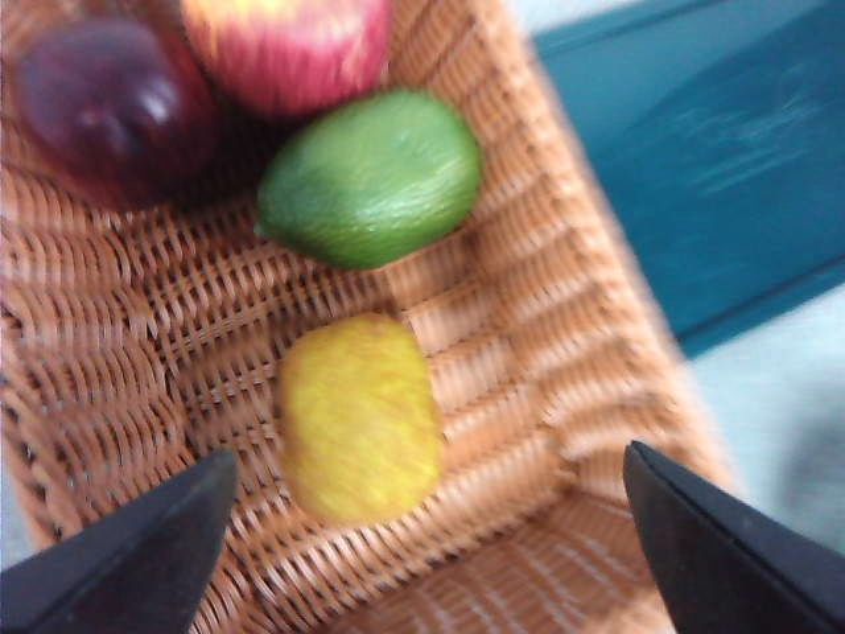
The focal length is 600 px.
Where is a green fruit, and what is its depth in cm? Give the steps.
Pixel: (371, 178)
Edges: (267, 234), (472, 132)
Apparent span = sqrt((472 - 267)^2 + (234 - 132)^2) = 229 px
Real span: about 8.1 cm
Depth = focal length * real span / apparent span = 600 * 8.1 / 229 = 21.2 cm
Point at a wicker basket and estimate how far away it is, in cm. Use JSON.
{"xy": [530, 332], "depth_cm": 23.7}
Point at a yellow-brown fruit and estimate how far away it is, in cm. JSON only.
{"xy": [361, 418], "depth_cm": 18.8}
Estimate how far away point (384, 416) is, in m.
0.19
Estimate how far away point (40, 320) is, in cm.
18.4
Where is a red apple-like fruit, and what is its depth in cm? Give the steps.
Pixel: (285, 46)
Edges: (200, 58), (384, 58)
Apparent span = 384 - 200 = 184 px
Real span: about 6.1 cm
Depth = focal length * real span / apparent span = 600 * 6.1 / 184 = 19.9 cm
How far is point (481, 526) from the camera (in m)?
0.24
